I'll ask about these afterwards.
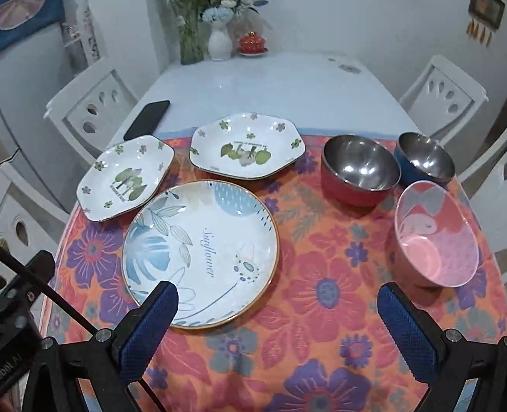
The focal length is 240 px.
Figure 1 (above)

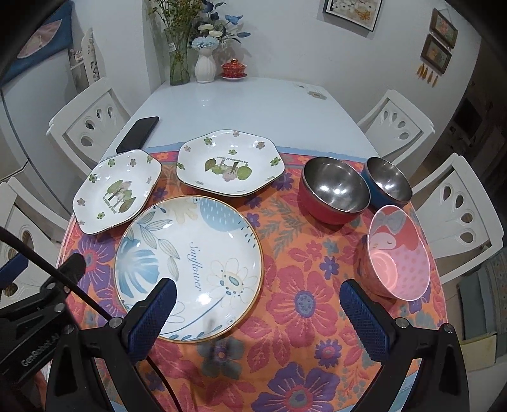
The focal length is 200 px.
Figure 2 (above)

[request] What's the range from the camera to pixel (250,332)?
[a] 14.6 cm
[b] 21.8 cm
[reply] b
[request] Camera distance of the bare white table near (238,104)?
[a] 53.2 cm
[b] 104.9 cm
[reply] a
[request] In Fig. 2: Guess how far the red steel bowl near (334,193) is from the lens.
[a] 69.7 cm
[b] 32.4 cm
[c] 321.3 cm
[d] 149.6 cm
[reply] b
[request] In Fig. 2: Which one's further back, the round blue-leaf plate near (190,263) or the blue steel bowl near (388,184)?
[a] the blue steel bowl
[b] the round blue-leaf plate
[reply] a
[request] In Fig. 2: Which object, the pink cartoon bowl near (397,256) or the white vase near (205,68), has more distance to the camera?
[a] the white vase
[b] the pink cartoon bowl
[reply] a
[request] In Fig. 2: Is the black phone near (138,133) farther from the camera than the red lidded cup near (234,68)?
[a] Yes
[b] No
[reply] b
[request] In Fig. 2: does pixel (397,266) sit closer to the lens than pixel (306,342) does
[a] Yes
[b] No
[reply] b
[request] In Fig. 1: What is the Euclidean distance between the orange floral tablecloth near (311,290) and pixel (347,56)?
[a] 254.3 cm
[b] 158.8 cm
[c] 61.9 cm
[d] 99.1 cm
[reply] d
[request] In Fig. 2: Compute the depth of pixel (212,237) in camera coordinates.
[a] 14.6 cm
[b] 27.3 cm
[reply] b
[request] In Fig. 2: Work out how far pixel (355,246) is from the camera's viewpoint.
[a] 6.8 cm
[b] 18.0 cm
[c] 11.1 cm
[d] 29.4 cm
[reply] d
